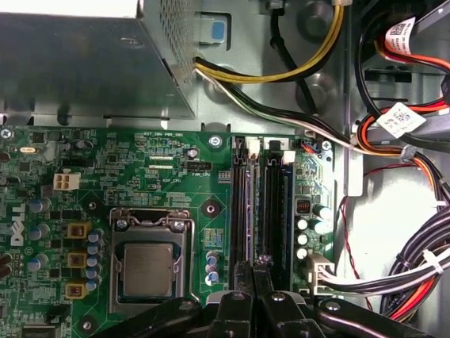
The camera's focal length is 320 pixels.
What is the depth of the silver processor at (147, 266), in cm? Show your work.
Physical size: about 3.4 cm
Edges: (147, 243), (147, 298)
Size in the image = 298 - 243 = 55 px
Depth = focal length * physical size / size in the image = 320 * 3.4 / 55 = 19.8 cm
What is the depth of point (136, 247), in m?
0.194
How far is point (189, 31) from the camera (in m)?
0.157
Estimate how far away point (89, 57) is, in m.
0.088
